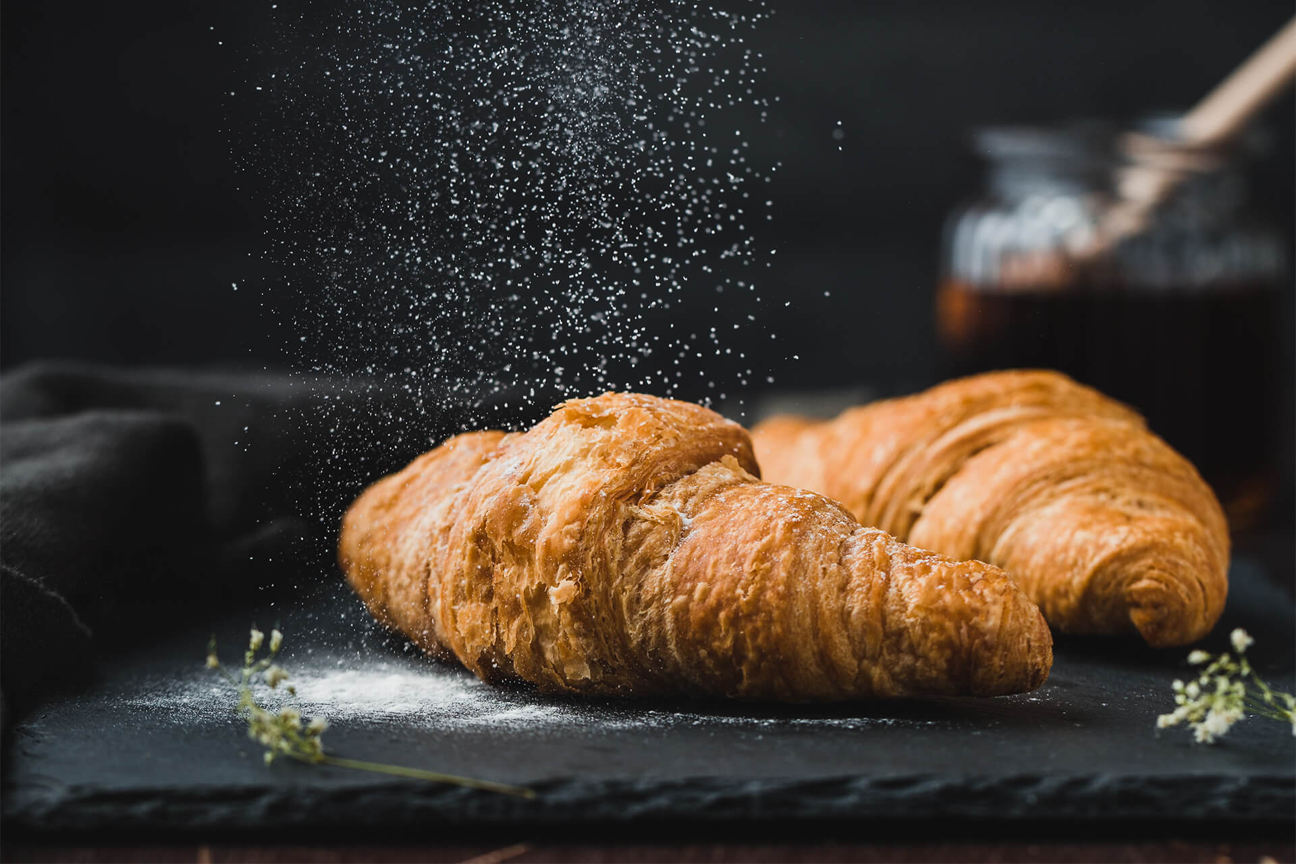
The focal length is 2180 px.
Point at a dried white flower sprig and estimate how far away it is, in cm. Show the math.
Location: (308, 732)
Edge pixels: (208, 667), (532, 797)
Size in pixels = sqrt((532 - 208)^2 + (797 - 667)^2) = 349 px
Actual size: about 6.5 cm
Depth = focal length * actual size / size in pixels = 2180 * 6.5 / 349 = 40.6 cm
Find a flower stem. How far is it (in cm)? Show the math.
Location: (425, 775)
Edge pixels: (319, 759), (534, 793)
Size in pixels = sqrt((534 - 319)^2 + (793 - 759)^2) = 218 px
Actual size: about 4.0 cm
Depth = focal length * actual size / size in pixels = 2180 * 4.0 / 218 = 40.0 cm
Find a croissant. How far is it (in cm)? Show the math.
Location: (670, 570)
Edge pixels: (349, 513), (1049, 638)
Size in pixels = sqrt((1049 - 349)^2 + (638 - 513)^2) = 711 px
Actual size: about 14.1 cm
Depth = focal length * actual size / size in pixels = 2180 * 14.1 / 711 = 43.2 cm
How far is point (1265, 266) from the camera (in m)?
0.627
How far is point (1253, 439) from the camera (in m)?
0.617
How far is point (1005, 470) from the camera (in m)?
0.505
